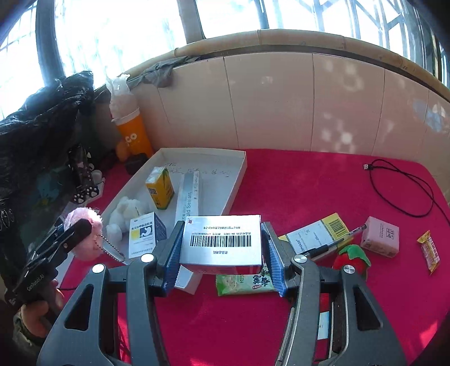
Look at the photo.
Order the pen located at x=332, y=243 and the long sealant box located at x=191, y=194 by distance to the camera: which is closest?
Closer: the pen
how long is the yellow carton located at x=159, y=187
Measure in centimetres. No need to be exact.
Roughly 9 cm.
Which of these two is further from the camera: the yellow-white box located at x=317, y=233, the orange cup located at x=133, y=134?
The farther one is the orange cup.
Find the depth of the yellow carton located at x=159, y=187. Measure in centimetres. No need to be exact.
Looks like 31 cm.
Could you check which is nearer to the camera, the white plush located at x=123, y=216 or the tray located at x=242, y=169?
The white plush, I think.
Which of the blue-white medicine box located at x=144, y=236 and the strawberry plush located at x=351, y=256 is at the front, depth-wise?
the strawberry plush
